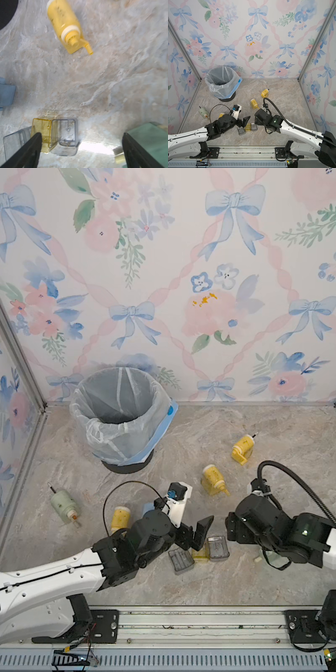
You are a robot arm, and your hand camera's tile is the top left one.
Query: How far left or right of the fingertips is the green sharpener at 158,144? Use a full sentence.
Result: The lateral move that lines the hand up with the green sharpener at 158,144 is 9.1 centimeters right.
Query: Horizontal alignment with the yellow tray at 43,130 requires moving which way, left or right? Use a full sentence.
Result: To bring the tool in line with the yellow tray at 43,130, nudge it left.
Query: how far is the green sharpener at 158,144 off the gripper line vertically in the hand cam
Use a full sentence.
Result: The TCP, moving up or down in the tool frame to center on the green sharpener at 158,144, needs to go 2.4 centimeters down.
Query: Along the line the hand is pointing, how far ahead of the fingertips does the yellow tray at 43,130 lie? Use a full sentence.
Result: Counting only the direction the gripper points, the yellow tray at 43,130 is ahead of the jaw tips by 7.3 centimeters.
